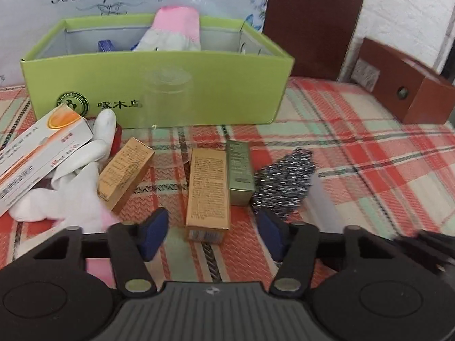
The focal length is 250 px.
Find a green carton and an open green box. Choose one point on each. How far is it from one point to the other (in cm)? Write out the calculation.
Green carton: pixel (239, 172), depth ≈ 21.4 cm
Open green box: pixel (161, 83), depth ≈ 19.1 cm
Gap in the image plane ≈ 9.5 cm
Depth gap = 21.4 − 19.1 = 2.3 cm
Straight-line distance = √(gap in the image plane² + depth gap²) = √(9.5² + 2.3²) = 9.8 cm
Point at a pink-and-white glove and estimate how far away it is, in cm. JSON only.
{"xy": [171, 29], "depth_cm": 29.8}
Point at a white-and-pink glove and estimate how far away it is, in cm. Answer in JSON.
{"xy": [79, 182], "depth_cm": 15.7}
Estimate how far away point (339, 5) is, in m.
0.373
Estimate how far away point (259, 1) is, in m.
0.345
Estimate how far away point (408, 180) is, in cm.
27.9
